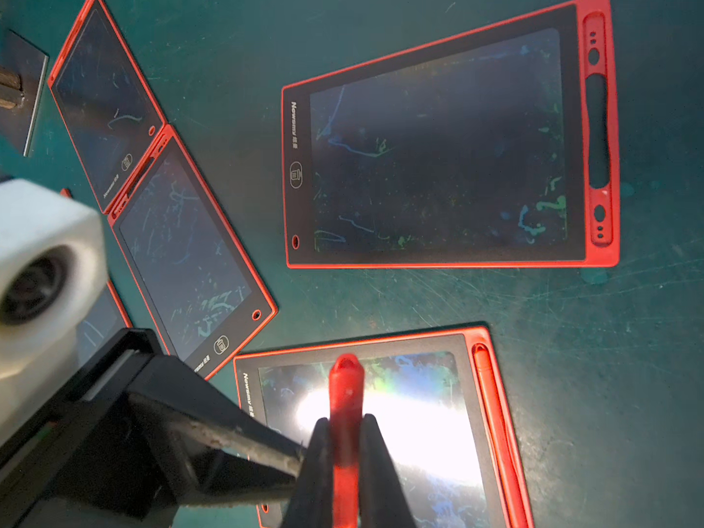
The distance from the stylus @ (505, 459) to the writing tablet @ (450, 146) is 7.6in.
